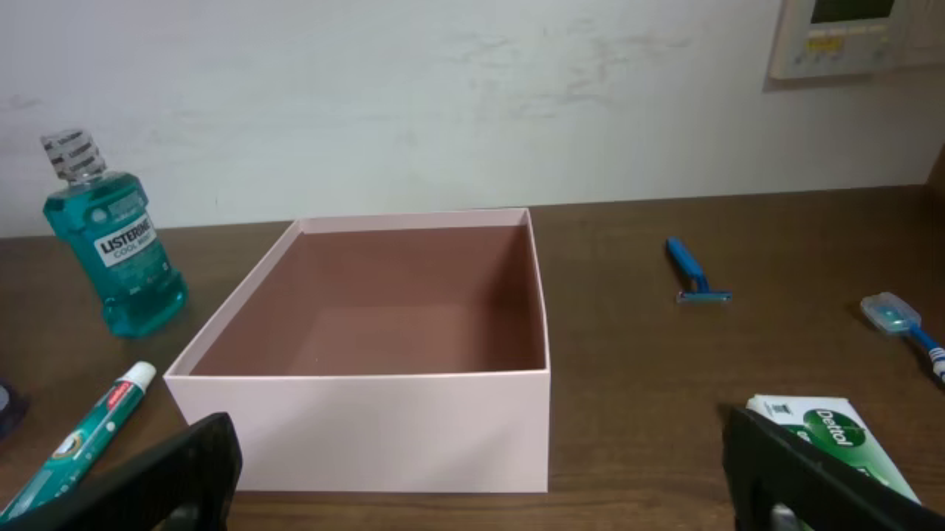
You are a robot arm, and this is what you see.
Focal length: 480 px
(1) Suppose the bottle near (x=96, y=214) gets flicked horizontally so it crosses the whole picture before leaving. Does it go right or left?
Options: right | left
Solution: right
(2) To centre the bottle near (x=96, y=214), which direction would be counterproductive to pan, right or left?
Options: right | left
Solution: right
